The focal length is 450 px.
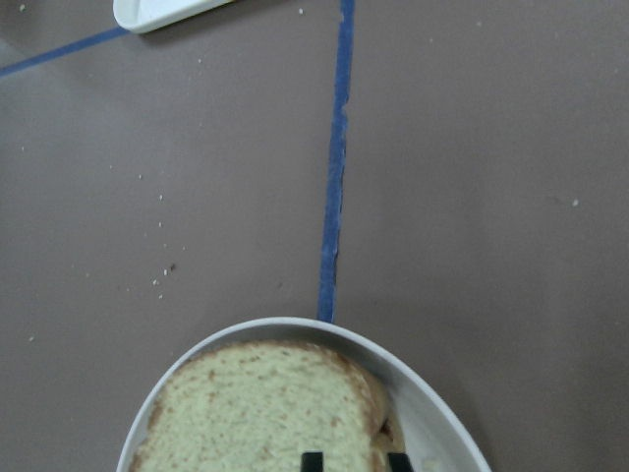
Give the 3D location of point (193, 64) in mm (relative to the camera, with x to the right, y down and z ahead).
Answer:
(-87, -121, 322)

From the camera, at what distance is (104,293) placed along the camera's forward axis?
1.032 ft

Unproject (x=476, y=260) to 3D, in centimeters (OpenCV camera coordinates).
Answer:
(7.3, 1.2, 20.8)

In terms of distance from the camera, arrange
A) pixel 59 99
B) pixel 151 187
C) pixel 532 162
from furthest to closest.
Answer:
pixel 59 99 → pixel 151 187 → pixel 532 162

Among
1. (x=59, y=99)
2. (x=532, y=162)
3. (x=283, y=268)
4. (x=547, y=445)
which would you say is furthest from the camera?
(x=59, y=99)

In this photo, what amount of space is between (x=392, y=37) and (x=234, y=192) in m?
0.128

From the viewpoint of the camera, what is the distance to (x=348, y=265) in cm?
23.6

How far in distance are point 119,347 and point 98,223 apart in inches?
3.73

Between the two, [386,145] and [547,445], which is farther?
[386,145]

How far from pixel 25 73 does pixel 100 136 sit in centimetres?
15.1

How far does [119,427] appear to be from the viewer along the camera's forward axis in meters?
0.283

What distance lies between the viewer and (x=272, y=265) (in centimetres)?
25.7

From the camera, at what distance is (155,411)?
21.3 cm

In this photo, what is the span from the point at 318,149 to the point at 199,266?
0.103 meters

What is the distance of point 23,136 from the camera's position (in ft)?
1.331

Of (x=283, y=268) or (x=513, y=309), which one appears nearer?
(x=513, y=309)

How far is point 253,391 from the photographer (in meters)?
0.191

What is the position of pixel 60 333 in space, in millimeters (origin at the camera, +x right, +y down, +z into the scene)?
(-184, 72, 327)

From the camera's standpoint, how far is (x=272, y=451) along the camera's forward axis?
18.0cm

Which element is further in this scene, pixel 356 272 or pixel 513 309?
pixel 356 272

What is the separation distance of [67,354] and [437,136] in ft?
0.939

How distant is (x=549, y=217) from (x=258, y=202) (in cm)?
15.5

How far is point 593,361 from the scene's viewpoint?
0.587ft
